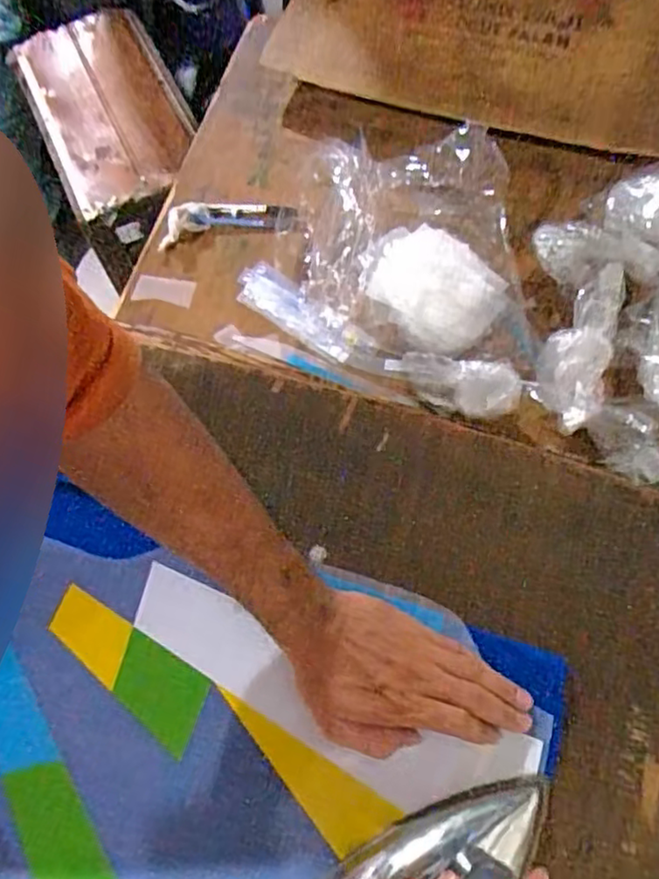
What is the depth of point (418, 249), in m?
0.560
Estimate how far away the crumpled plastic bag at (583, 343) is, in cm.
57.9
